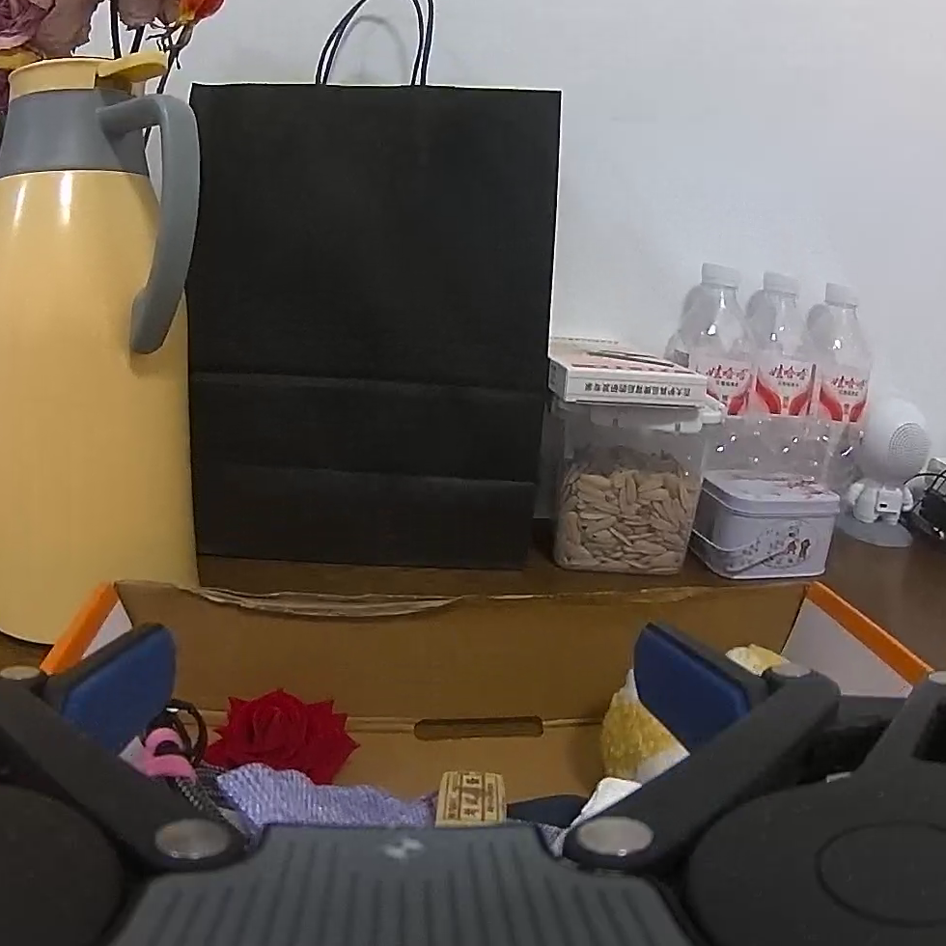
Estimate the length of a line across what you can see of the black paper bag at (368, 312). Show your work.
Actual size ≈ 32.2 cm
Endpoints: (360, 562), (376, 87)
Size in the image = √((376 − 360)² + (562 − 87)²) = 475 px
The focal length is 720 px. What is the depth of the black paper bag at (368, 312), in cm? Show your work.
Depth = focal length × actual size / size in the image = 720 × 32.2 / 475 = 48.8 cm
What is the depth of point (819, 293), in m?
0.57
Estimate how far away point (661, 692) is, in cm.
12.5
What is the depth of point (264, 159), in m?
0.45
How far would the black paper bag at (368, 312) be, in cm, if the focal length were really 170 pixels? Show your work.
Depth = focal length × actual size / size in the image = 170 × 32.2 / 475 = 11.5 cm
